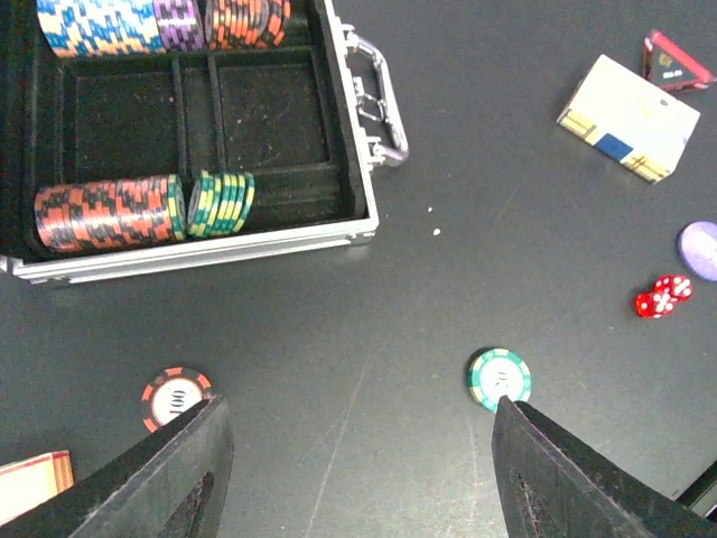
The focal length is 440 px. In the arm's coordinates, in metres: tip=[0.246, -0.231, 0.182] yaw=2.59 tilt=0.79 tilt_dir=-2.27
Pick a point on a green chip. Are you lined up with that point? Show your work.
Green chip: at (499, 377)
Going straight down, the gripper lands at: (320, 422)
Error right in the picture ≈ 0.110 m
Error up in the picture ≈ 0.027 m
Picture right, in the arm's axes = (cos(yaw), sin(yaw)) = (cos(2.59), sin(2.59)) = (-0.852, 0.524)
Picture up, in the arm's axes = (-sin(yaw), cos(yaw)) = (-0.524, -0.852)
Move = error right × picture right + error up × picture up = 0.110 × (-0.852, 0.524) + 0.027 × (-0.524, -0.852) = (-0.108, 0.035) m
Target = tip + move = (0.246, -0.231) + (-0.108, 0.035) = (0.138, -0.196) m
Length of the move = √((-0.108)² + 0.035²) = 0.114 m
Lined up (within 0.02 m)? 0.114 ≥ 0.02, so no
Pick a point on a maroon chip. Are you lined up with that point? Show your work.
Maroon chip: at (176, 398)
Going straight down, the gripper lands at: (320, 422)
Error right in the picture ≈ -0.083 m
Error up in the picture ≈ 0.011 m
Picture right, in the arm's axes = (cos(yaw), sin(yaw)) = (cos(2.59), sin(2.59)) = (-0.852, 0.524)
Picture up, in the arm's axes = (-sin(yaw), cos(yaw)) = (-0.524, -0.852)
Move = error right × picture right + error up × picture up = -0.083 × (-0.852, 0.524) + 0.011 × (-0.524, -0.852) = (0.065, -0.053) m
Target = tip + move = (0.246, -0.231) + (0.065, -0.053) = (0.311, -0.284) m
Length of the move = √(0.065² + (-0.053)²) = 0.084 m
Lined up (within 0.02 m)? 0.084 ≥ 0.02, so no
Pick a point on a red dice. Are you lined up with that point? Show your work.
Red dice: at (663, 299)
Going straight down, the gripper lands at: (320, 422)
Error right in the picture ≈ 0.231 m
Error up in the picture ≈ 0.080 m
Picture right, in the arm's axes = (cos(yaw), sin(yaw)) = (cos(2.59), sin(2.59)) = (-0.852, 0.524)
Picture up, in the arm's axes = (-sin(yaw), cos(yaw)) = (-0.524, -0.852)
Move = error right × picture right + error up × picture up = 0.231 × (-0.852, 0.524) + 0.080 × (-0.524, -0.852) = (-0.239, 0.053) m
Target = tip + move = (0.246, -0.231) + (-0.239, 0.053) = (0.007, -0.178) m
Length of the move = √((-0.239)² + 0.053²) = 0.245 m
Lined up (within 0.02 m)? 0.245 ≥ 0.02, so no
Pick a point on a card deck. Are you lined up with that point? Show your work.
Card deck: at (627, 117)
Going straight down, the gripper lands at: (320, 422)
Error right in the picture ≈ 0.223 m
Error up in the picture ≈ 0.221 m
Picture right, in the arm's axes = (cos(yaw), sin(yaw)) = (cos(2.59), sin(2.59)) = (-0.852, 0.524)
Picture up, in the arm's axes = (-sin(yaw), cos(yaw)) = (-0.524, -0.852)
Move = error right × picture right + error up × picture up = 0.223 × (-0.852, 0.524) + 0.221 × (-0.524, -0.852) = (-0.306, -0.071) m
Target = tip + move = (0.246, -0.231) + (-0.306, -0.071) = (-0.060, -0.302) m
Length of the move = √((-0.306)² + (-0.071)²) = 0.314 m
Lined up (within 0.02 m)? 0.314 ≥ 0.02, so no
